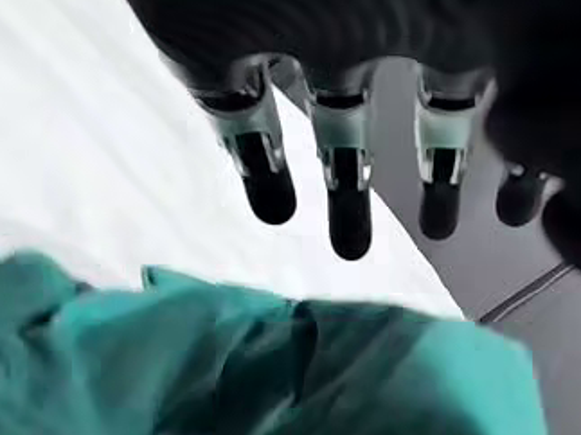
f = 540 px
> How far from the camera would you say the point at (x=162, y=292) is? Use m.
0.180 m
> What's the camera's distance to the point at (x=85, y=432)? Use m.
0.132 m
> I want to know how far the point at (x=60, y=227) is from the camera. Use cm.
28.9 cm
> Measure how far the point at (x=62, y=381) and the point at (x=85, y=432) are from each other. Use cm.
1.4 cm
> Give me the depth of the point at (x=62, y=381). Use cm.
13.9 cm
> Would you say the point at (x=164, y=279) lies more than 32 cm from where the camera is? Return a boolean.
false
